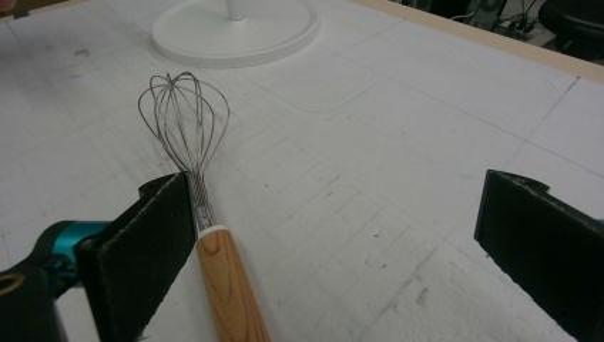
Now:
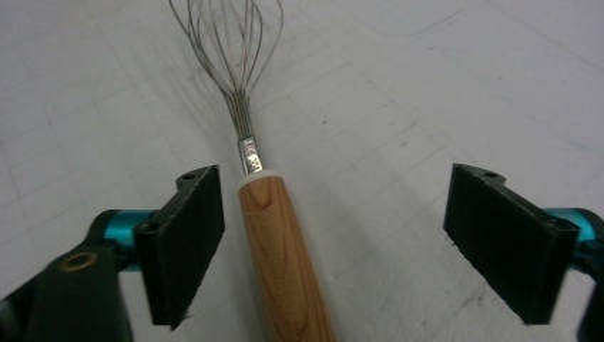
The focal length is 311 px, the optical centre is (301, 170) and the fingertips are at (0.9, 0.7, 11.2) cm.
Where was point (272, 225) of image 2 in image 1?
[219, 266]
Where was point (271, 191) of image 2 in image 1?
[219, 241]
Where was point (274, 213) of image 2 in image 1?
[221, 256]
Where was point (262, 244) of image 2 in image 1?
[213, 282]
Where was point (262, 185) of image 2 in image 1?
[212, 238]
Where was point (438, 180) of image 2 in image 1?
[357, 218]
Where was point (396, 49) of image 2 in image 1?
[322, 122]
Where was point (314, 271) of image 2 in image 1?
[255, 298]
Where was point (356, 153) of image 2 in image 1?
[293, 205]
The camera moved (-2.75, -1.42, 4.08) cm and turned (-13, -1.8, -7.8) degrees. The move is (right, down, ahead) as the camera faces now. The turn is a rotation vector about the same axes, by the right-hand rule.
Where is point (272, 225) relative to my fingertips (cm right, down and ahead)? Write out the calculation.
Match in image 1: (219, 266)
Lens distortion: small
With the camera's turn undone = (219, 266) rotated by (13, 1.8, 7.8) degrees = (225, 182)
Disparity in x = 225 - 272 = -47 px
Pixels from centre = 225 - 301 = -76 px
Depth = (focal length * move right - pixels from centre * move ahead) / disparity = (311 * (-2.75) - (-76) * 4.08) / (-47) = (-855.25 - (-310.08)) / (-47) = -545.17 / (-47) = 11.6 cm
Right of the camera = (x - centre x) * depth / focal length = (272 - 301) * 11.6 / 311 = -1.1 cm
Down from the camera = (y - centre y) * depth / focal length = (225 - 170) * 11.6 / 311 = 2.1 cm
From the fingertips = (right, down, depth) - fingertips = (-1.1, 2.1, 11.6) - (0.9, 0.7, 11.2) = (-2.0, 1.4, 0.4) cm
Would closing now pinch that exact spot? maybe
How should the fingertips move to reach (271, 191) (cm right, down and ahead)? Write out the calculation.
Match in image 1: (219, 241)
Lens distortion: small
With the camera's turn undone = (219, 241) rotated by (13, 1.8, 7.8) degrees = (227, 158)
Disparity in x = 227 - 271 = -44 px
Pixels from centre = 227 - 301 = -74 px
Depth = (focal length * move right - pixels from centre * move ahead) / disparity = (311 * (-2.75) - (-74) * 4.08) / (-44) = (-855.25 - (-301.92)) / (-44) = -553.33 / (-44) = 12.6 cm
Right of the camera = (x - centre x) * depth / focal length = (271 - 301) * 12.6 / 311 = -1.2 cm
Down from the camera = (y - centre y) * depth / focal length = (191 - 170) * 12.6 / 311 = 0.9 cm
From the fingertips = (right, down, depth) - fingertips = (-1.2, 0.9, 12.6) - (0.9, 0.7, 11.2) = (-2.1, 0.2, 1.4) cm
Would closing now pinch that exact spot? maybe
